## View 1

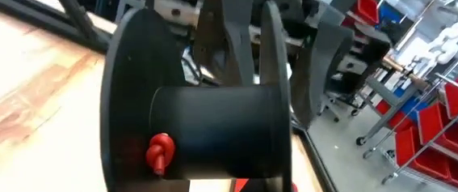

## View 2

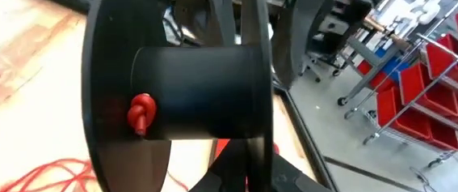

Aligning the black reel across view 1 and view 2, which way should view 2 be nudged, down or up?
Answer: Down.
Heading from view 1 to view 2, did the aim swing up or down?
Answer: Down.
